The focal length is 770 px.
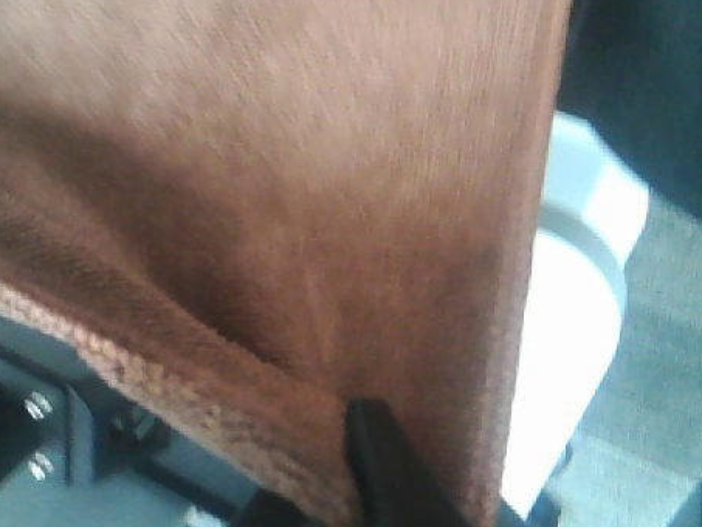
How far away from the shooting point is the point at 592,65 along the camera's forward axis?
0.651 feet

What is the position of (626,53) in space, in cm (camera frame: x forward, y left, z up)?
(19.3, -6.8, 5.2)

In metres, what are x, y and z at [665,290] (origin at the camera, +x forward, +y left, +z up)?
(1.058, -0.424, -0.037)

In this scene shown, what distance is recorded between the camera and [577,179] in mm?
463

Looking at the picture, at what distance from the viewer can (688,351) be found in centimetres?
109.8

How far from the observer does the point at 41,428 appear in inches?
12.28

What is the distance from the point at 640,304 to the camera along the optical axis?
1.082 m

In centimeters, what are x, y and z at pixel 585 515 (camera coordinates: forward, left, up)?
(132.1, -39.4, -42.4)

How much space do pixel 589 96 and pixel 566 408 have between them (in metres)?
0.342

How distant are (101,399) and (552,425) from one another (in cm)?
31.6

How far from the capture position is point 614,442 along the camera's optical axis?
4.024ft

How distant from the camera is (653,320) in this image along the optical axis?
3.579 ft

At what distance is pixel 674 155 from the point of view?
7.90 inches

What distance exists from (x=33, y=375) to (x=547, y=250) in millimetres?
283

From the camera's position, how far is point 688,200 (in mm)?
208

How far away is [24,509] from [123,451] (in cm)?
8.3
